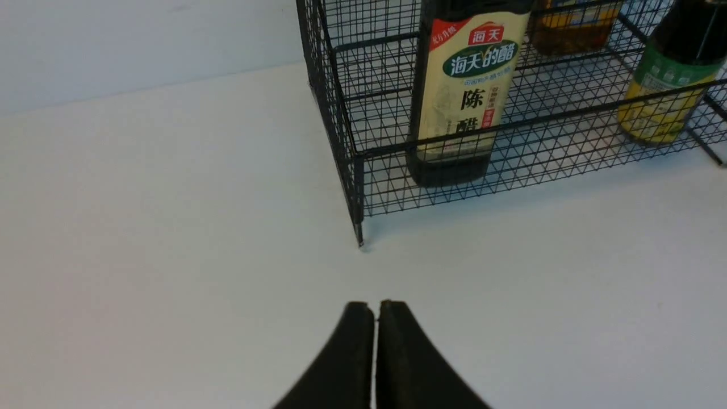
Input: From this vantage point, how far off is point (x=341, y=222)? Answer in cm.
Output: Roughly 45.5 centimeters from the viewpoint.
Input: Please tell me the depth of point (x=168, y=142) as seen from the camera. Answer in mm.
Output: Roughly 518 millimeters.
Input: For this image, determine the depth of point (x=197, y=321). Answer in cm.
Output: 39.4 centimeters or so.
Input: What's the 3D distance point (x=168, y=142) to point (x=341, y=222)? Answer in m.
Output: It comes to 0.203 meters.
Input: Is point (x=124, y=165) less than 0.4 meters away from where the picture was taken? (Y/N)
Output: N
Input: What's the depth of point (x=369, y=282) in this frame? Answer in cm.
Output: That's 41.6 centimeters.
